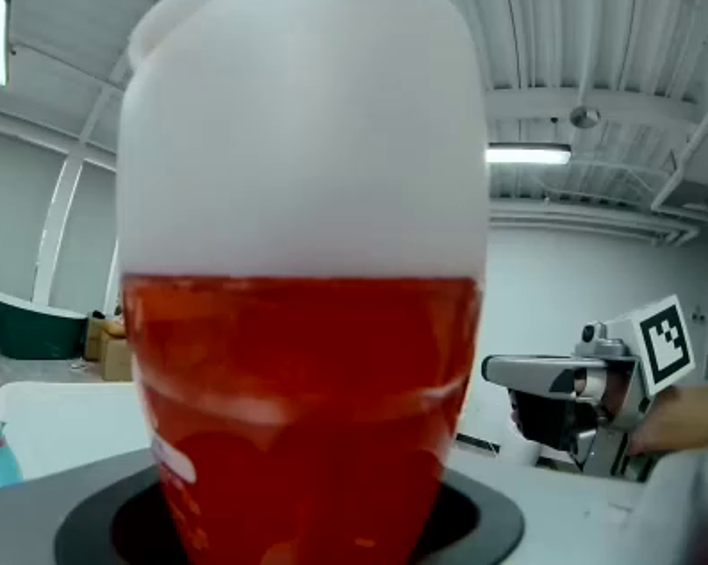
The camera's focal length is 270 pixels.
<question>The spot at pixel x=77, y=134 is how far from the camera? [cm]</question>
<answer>Approximately 192.5 cm.</answer>
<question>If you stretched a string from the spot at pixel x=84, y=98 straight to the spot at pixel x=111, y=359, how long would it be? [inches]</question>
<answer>Just about 108.8 in.</answer>
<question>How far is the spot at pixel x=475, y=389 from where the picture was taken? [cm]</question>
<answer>The camera is 279.8 cm from the spot at pixel x=475, y=389.</answer>
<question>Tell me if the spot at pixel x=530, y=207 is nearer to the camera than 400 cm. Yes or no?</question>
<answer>Yes.</answer>
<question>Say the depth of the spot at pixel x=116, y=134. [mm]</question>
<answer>The depth is 2330 mm.</answer>
